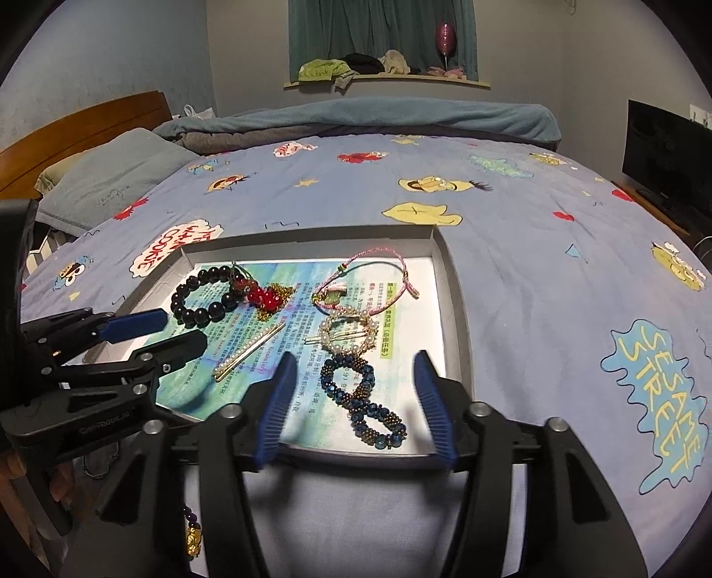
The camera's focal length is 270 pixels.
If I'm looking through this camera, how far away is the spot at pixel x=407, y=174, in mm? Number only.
481

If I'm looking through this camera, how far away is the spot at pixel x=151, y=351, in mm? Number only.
116

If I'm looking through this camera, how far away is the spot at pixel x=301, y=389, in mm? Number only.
161

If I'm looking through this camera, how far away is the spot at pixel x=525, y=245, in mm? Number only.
257

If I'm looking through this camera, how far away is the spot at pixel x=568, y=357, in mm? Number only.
144

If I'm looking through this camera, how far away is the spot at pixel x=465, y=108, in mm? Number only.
822

